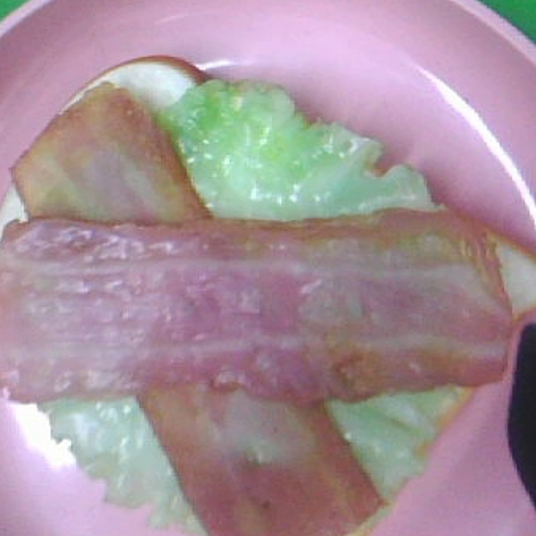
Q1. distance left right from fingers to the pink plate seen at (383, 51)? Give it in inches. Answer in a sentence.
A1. Measured left/right from the fingertips, the pink plate seen at (383, 51) sits 2.0 in to the right.

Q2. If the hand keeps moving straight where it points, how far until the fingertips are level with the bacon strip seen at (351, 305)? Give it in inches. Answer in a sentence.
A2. The fingertips would draw level with the bacon strip seen at (351, 305) after a forward move of 2.6 in.

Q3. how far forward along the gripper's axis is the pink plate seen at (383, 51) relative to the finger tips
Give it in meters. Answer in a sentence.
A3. Depth-wise, along the approach, the pink plate seen at (383, 51) lies in front of the fingers by 0.105 m.

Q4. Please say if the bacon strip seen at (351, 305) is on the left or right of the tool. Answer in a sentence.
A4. For alignment with the bacon strip seen at (351, 305), the direction of travel is right.

